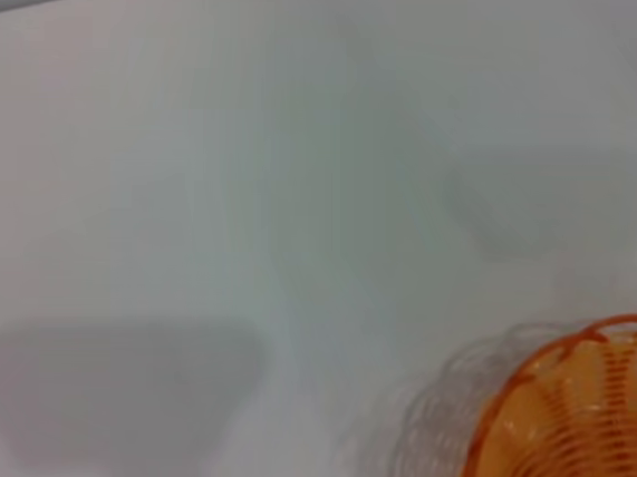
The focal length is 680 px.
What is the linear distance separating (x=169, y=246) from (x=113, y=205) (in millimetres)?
30

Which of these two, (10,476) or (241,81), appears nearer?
(10,476)

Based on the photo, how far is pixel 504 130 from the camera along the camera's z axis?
343 millimetres

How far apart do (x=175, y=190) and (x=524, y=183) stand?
0.166 meters

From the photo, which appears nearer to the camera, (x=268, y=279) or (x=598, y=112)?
(x=268, y=279)

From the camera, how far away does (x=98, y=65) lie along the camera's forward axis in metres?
0.317

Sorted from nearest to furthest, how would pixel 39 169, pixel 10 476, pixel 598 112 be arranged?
pixel 10 476, pixel 39 169, pixel 598 112

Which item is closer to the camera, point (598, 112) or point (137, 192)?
point (137, 192)

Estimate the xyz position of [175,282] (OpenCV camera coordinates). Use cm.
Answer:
(-5.8, 1.8, 27.7)

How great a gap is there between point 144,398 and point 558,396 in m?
0.165

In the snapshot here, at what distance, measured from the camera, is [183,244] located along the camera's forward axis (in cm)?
28.5

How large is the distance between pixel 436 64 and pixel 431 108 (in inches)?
1.16

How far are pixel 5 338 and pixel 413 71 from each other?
226 millimetres

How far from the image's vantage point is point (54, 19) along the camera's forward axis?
1.064ft

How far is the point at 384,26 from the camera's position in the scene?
35.9 cm

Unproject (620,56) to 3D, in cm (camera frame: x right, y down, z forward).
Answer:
(16.7, -10.1, 38.0)

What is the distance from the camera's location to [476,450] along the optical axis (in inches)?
10.55

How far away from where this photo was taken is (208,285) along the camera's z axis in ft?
0.916

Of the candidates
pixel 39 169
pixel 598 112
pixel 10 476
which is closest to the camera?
pixel 10 476

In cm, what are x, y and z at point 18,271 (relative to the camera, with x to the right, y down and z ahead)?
(-11.8, 1.3, 26.9)

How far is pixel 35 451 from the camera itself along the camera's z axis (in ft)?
0.794

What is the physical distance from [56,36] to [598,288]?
0.908ft

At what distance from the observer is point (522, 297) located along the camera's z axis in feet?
0.996
